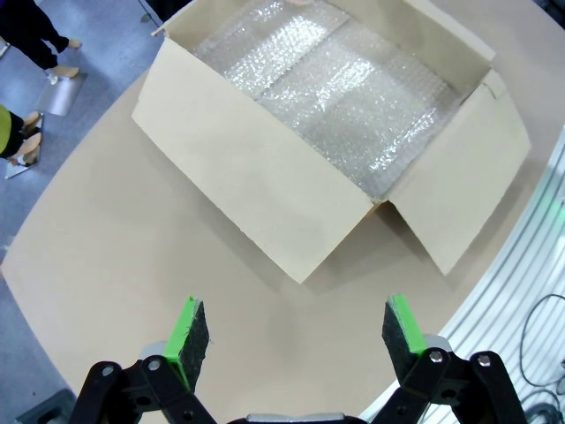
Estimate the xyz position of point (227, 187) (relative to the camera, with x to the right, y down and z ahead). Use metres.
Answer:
(-0.062, -0.033, 0.360)

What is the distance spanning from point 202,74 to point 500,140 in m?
0.376

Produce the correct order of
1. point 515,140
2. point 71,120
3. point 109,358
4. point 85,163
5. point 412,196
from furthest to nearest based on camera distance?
1. point 71,120
2. point 85,163
3. point 109,358
4. point 515,140
5. point 412,196

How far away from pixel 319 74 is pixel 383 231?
239 millimetres

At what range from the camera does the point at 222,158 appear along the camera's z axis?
357 millimetres

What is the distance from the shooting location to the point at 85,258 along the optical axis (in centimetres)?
42.4

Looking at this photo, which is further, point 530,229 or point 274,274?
point 530,229

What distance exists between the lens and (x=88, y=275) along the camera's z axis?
0.419m

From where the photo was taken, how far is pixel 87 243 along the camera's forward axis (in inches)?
16.81

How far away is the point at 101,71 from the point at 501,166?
2.004 meters

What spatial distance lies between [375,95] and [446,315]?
0.317 metres

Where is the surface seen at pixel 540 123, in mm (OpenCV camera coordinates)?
(438, -159, 399)

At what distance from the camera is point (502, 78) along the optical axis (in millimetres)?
417

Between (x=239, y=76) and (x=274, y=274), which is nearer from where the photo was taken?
(x=274, y=274)

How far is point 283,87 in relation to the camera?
43.0 centimetres

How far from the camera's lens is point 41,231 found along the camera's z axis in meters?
0.438

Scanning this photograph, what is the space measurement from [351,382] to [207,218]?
287 mm

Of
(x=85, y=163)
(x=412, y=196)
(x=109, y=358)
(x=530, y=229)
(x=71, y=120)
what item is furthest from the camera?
(x=71, y=120)

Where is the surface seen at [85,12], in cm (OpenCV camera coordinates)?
(-146.8, -152.2, 171.0)

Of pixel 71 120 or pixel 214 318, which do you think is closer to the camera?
pixel 214 318

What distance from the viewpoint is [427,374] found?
8.1 cm

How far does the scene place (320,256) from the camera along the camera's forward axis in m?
0.334

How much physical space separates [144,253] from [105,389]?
369 mm
